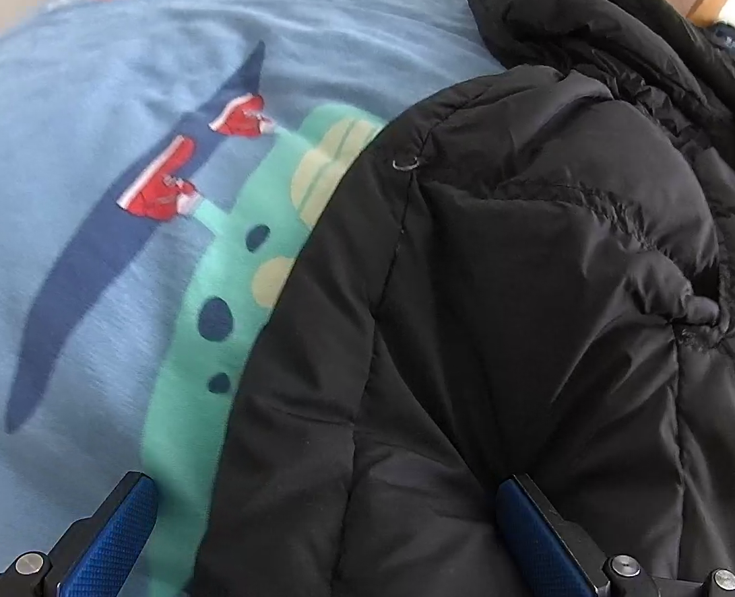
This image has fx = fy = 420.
Prompt: Is the spot at (232, 56) more than 50 centimeters from where the picture was taken?
1) Yes 2) No
Response: 2) No

Prompt: Estimate how far from the lens the blue cover at (61, 316) is.
1) 5.1 centimeters 2) 22.4 centimeters 3) 10.6 centimeters 4) 2.4 centimeters
Response: 3) 10.6 centimeters

Prompt: Which is the more distant of the spot at (19, 540) and the spot at (285, 5)?
1) the spot at (285, 5) 2) the spot at (19, 540)
Response: 1) the spot at (285, 5)

